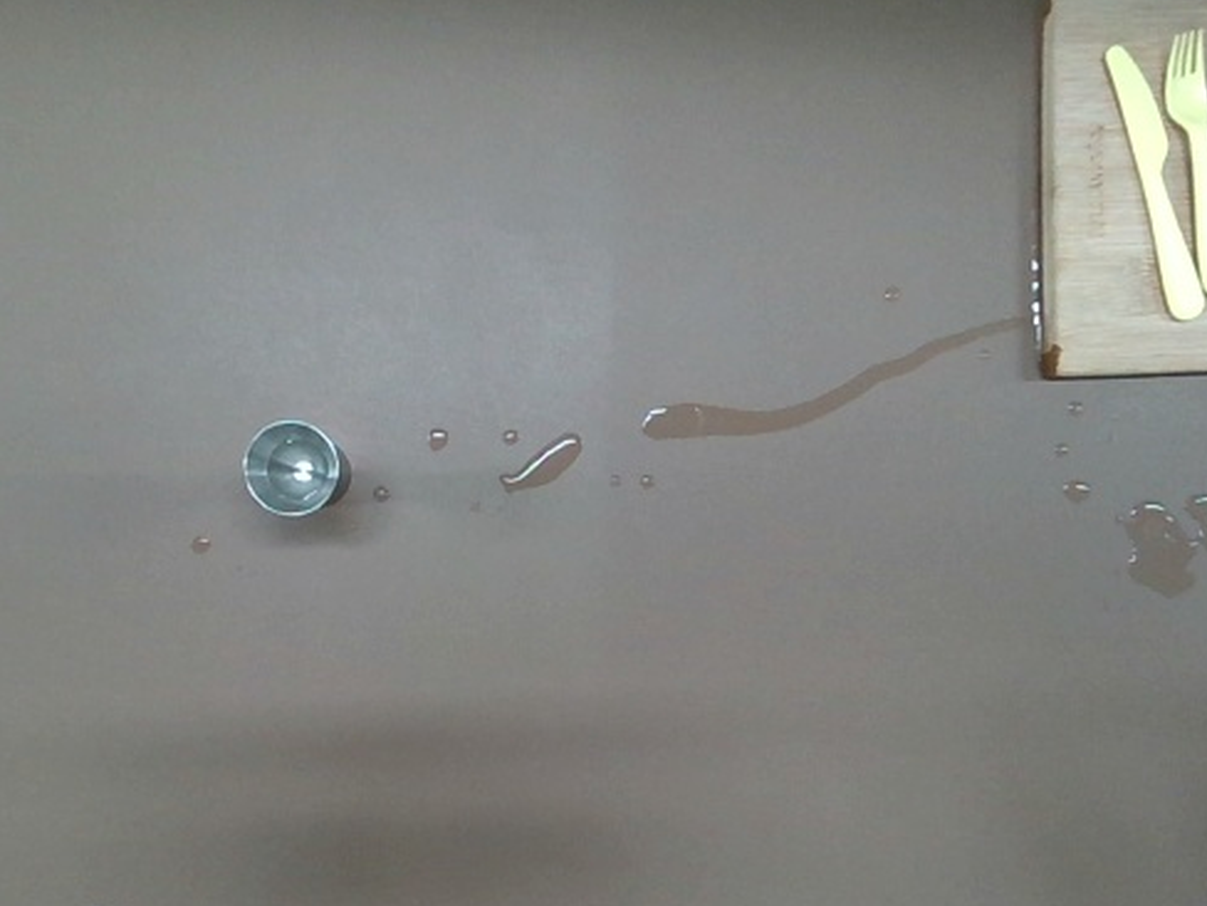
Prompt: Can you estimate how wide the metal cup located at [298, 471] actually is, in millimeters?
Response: 58

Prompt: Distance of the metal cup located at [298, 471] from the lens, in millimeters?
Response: 541

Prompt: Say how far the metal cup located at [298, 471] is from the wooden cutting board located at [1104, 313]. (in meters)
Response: 0.505

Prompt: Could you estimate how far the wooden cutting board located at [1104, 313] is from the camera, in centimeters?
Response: 59.1

